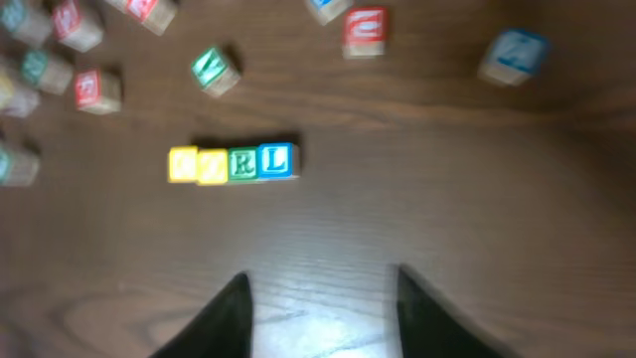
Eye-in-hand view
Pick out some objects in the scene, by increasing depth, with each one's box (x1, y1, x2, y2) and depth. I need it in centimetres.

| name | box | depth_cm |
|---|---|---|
| blue letter block | [480, 29, 548, 86] | 25.2 |
| blue letter block | [257, 143, 298, 180] | 28.7 |
| green letter block | [229, 147, 257, 182] | 29.5 |
| yellow letter block | [198, 149, 229, 185] | 30.1 |
| green letter block | [191, 48, 228, 89] | 30.3 |
| yellow letter block | [169, 146, 198, 183] | 30.7 |
| green letter block | [22, 50, 48, 86] | 34.2 |

